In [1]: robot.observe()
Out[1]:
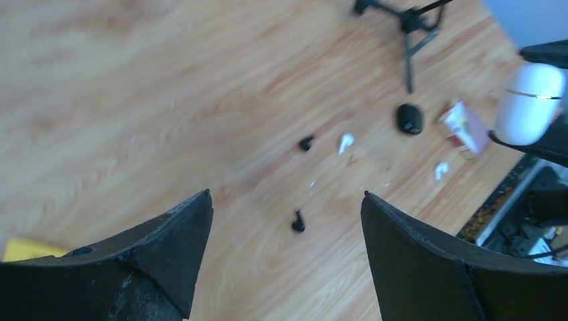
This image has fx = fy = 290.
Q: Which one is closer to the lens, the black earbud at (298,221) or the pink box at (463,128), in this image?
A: The black earbud.
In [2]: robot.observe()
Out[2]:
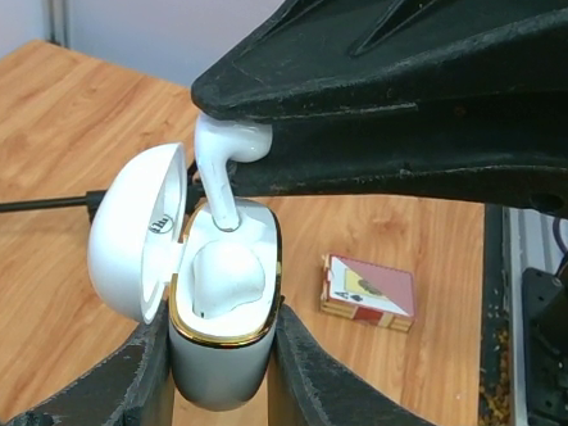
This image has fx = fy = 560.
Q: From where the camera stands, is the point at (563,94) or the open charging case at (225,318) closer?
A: The open charging case at (225,318).
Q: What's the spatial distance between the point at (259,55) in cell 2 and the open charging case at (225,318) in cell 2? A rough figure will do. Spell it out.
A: Sixty millimetres.
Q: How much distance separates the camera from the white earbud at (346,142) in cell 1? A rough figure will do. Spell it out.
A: Four hundred forty-four millimetres.
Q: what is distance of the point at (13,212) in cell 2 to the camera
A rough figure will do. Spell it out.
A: Five hundred fifty-nine millimetres.
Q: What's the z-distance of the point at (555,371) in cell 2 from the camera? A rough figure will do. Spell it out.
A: Five hundred fifty millimetres.
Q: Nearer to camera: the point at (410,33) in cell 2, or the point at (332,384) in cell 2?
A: The point at (332,384) in cell 2.
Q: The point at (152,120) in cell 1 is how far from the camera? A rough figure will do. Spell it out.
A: Three hundred seventy-five millimetres.
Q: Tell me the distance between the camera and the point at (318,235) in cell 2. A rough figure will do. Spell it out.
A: Six hundred forty millimetres.
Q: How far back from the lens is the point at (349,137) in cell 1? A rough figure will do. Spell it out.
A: Four hundred forty-five millimetres.
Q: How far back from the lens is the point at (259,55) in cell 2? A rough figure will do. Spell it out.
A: One hundred twenty-seven millimetres.
